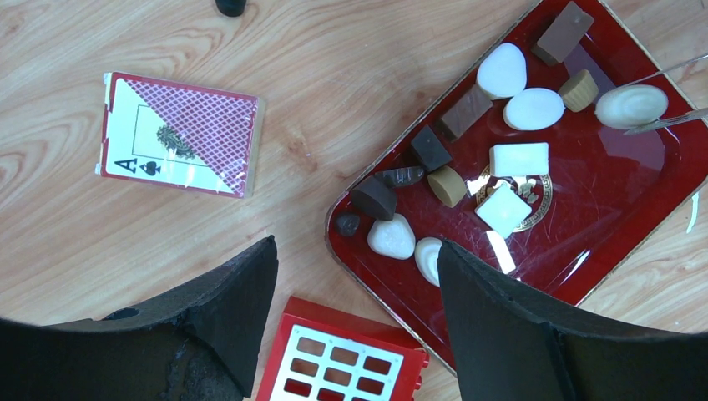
In OpenGL-style texture coordinates with v = 0 at the bottom of the image, which has the smaller v, the chocolate at (558, 41) or the white block at (503, 210)?
The white block
If horizontal pixel positions are counted from the image's right edge, is the chocolate at (558, 41)'s value larger or smaller than the gripper's?
Smaller
Which half of the photo would a careless crop have to discard to lose the chocolate at (558, 41), right or left?
Right
